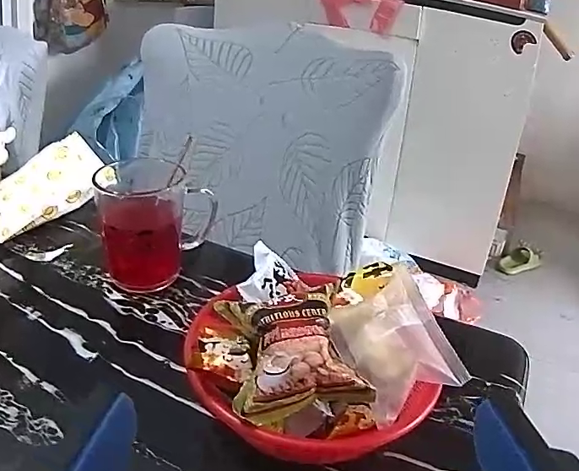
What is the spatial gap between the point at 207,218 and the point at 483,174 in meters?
1.401

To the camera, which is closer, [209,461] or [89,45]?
[209,461]

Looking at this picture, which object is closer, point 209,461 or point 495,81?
point 209,461

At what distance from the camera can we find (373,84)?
0.704m

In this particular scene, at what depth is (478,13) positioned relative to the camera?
1.446 meters

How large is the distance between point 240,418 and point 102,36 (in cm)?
226.4

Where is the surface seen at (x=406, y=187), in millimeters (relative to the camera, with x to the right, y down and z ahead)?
(415, -171, 1812)

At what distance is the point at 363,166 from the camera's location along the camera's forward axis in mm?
734

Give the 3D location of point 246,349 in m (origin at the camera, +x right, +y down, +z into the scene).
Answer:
(-0.027, 0.072, 0.322)

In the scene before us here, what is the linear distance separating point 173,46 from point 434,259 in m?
1.369

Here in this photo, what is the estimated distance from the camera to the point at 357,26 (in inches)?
63.61

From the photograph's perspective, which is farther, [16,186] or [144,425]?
[16,186]

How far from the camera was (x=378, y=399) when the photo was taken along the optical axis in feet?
1.009

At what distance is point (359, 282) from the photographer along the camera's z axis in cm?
37.8

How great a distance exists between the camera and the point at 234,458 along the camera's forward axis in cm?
32.6

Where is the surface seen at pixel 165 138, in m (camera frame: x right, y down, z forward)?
(-0.204, -0.160, 0.831)

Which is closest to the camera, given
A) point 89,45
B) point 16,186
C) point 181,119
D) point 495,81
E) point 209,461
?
point 209,461

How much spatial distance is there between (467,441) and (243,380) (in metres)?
0.178

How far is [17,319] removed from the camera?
42.8 centimetres

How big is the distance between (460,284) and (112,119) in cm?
140.4

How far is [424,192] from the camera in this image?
5.883 feet

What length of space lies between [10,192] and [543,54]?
8.423 ft

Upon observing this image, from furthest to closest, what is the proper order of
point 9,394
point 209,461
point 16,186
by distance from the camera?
point 16,186
point 9,394
point 209,461
